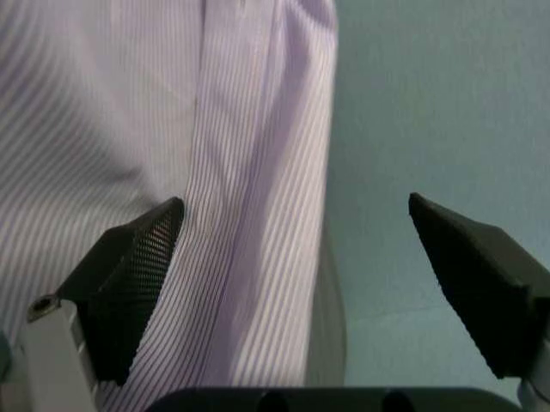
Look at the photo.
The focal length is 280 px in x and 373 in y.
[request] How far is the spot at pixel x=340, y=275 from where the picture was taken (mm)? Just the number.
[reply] 426
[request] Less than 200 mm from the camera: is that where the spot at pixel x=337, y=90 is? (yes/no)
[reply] No.
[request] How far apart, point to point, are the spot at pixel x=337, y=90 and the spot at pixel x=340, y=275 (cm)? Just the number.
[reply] 20.4
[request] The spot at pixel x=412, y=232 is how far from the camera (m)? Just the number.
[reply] 0.374
